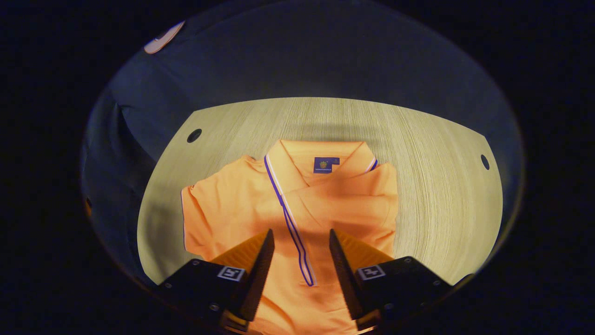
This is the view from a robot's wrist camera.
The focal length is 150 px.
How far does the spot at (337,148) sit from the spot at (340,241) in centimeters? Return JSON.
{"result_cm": 17.6}
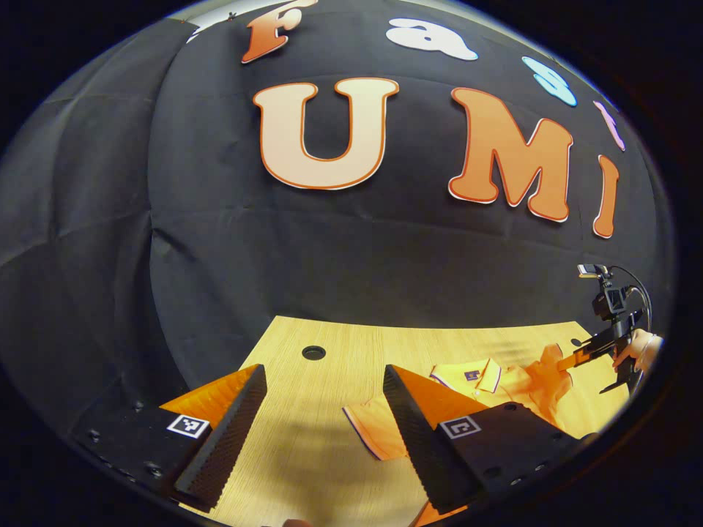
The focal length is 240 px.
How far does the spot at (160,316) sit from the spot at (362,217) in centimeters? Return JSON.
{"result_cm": 61.7}
